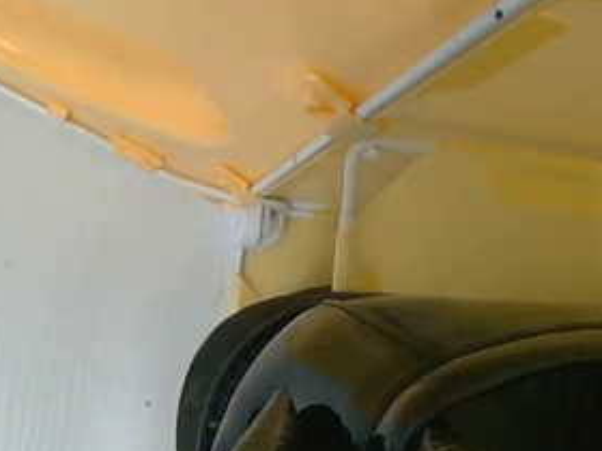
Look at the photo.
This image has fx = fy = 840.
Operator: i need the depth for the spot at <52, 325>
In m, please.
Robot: Estimated at 0.364 m.
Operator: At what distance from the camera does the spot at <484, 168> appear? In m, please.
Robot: Roughly 0.247 m.
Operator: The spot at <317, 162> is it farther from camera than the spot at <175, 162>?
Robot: No
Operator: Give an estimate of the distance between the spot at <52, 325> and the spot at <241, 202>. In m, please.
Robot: About 0.096 m.
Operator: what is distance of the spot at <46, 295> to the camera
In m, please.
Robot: Looks like 0.365 m.
